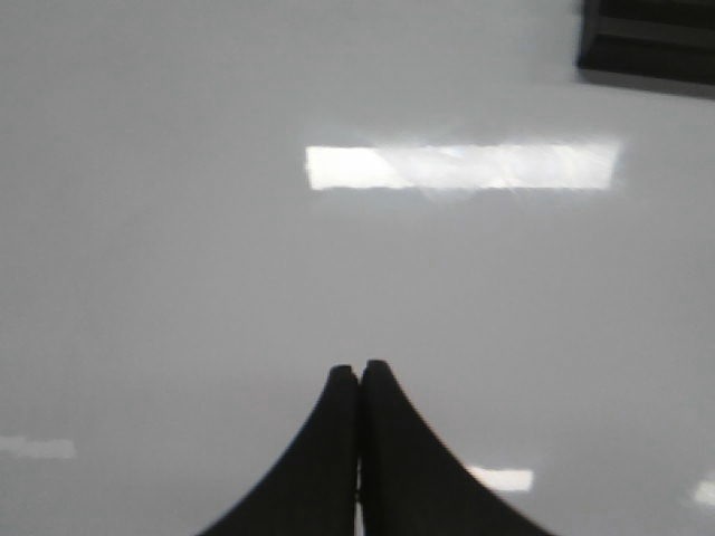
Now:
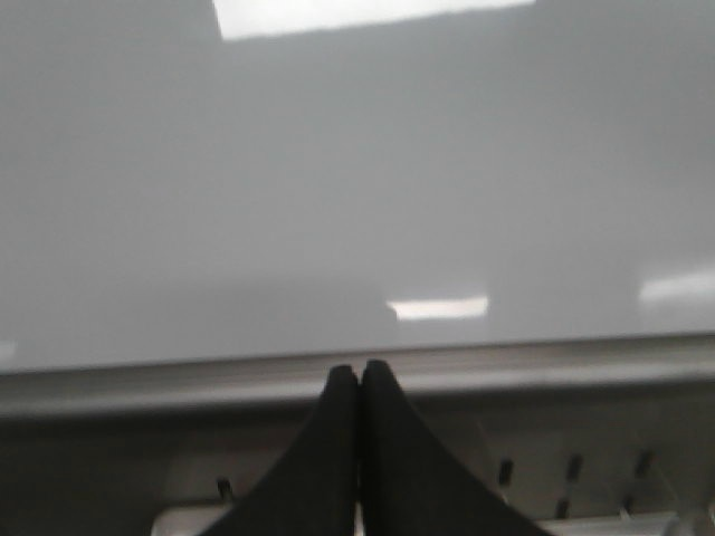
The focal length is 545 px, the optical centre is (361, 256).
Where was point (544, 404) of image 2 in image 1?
out of view
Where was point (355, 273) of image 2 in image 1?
out of view
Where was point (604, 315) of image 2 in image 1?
out of view
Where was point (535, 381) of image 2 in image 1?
out of view
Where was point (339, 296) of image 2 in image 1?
out of view
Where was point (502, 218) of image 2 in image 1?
out of view
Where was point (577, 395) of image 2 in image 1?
out of view
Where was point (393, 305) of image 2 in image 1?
out of view
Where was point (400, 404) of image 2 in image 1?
on the gripper
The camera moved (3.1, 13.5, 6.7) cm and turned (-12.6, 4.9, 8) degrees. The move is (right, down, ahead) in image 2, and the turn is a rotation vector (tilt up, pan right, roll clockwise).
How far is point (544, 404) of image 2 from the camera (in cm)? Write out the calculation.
In image 1: out of view, so can't triangulate
Depth by eye: about 22.3 cm
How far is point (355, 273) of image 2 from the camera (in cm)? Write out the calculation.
In image 1: out of view, so can't triangulate
Depth by eye: about 22.6 cm
